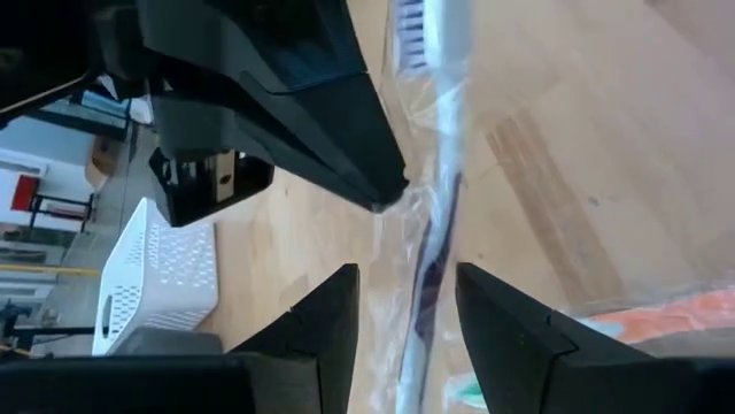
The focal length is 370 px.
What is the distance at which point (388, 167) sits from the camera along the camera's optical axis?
0.10 meters

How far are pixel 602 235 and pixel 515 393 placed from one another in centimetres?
12.2

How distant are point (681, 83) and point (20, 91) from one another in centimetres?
23.5

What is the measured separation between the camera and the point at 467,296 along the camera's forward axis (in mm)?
93

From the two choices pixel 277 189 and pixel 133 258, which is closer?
pixel 277 189

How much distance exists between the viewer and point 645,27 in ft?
0.56

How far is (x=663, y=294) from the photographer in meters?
0.14

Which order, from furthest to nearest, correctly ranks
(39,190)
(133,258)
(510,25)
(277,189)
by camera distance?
(39,190)
(133,258)
(277,189)
(510,25)

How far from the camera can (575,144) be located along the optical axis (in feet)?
0.59

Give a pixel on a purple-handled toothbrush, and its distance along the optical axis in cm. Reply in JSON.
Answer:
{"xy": [442, 219], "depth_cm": 22.9}

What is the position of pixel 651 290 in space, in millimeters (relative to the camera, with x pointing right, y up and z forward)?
(113, -32, 148)

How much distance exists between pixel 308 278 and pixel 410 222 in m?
0.12

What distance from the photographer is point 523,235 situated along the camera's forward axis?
0.19 meters

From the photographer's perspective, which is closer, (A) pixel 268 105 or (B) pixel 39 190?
(A) pixel 268 105

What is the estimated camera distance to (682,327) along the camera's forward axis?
5.33 inches

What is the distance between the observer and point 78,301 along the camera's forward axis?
4.48 meters

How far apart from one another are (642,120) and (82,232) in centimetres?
677.4

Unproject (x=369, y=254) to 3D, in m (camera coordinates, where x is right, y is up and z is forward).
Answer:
(-0.001, -0.032, 0.270)
